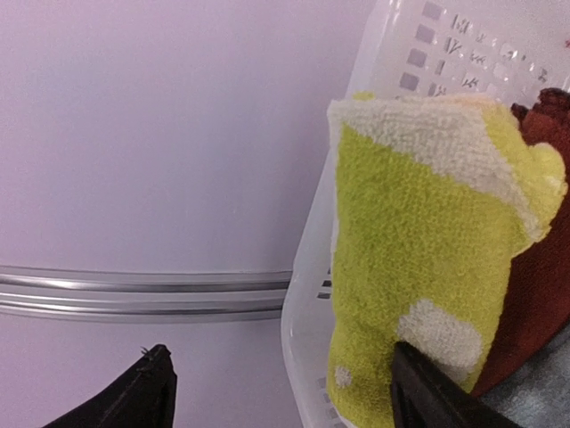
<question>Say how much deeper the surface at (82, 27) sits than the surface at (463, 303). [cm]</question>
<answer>around 5.6 centimeters</answer>
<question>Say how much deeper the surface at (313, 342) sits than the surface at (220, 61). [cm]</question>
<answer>around 2.3 centimeters</answer>
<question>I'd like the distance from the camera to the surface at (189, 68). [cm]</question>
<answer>around 15.4 centimeters</answer>
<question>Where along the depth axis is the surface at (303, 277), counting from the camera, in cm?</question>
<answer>around 17.0 centimeters</answer>
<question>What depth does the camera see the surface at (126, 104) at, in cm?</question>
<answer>around 15.4 centimeters</answer>
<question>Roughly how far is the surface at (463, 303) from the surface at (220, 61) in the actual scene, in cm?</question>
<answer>around 16.3 centimeters</answer>
